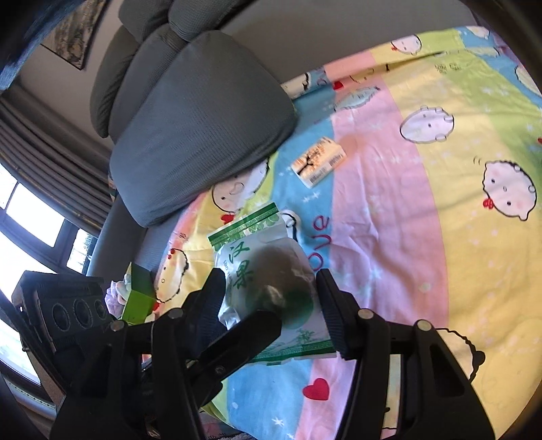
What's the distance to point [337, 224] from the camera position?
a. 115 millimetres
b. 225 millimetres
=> b
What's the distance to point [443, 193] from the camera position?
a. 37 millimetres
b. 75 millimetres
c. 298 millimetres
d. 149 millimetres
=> d
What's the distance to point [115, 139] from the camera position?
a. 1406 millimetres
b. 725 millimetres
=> b
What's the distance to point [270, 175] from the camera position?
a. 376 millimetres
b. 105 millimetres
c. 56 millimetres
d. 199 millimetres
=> a
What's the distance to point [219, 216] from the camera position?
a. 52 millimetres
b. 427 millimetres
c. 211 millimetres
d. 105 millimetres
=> b
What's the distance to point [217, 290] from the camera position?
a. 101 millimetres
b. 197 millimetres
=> a
